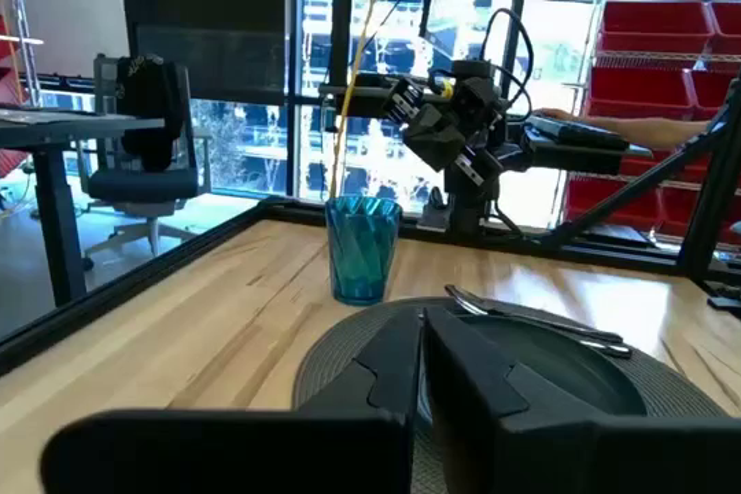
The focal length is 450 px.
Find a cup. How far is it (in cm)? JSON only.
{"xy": [364, 218], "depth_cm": 47.0}
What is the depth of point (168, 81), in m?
2.137
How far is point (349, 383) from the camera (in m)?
0.066
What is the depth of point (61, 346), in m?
0.392
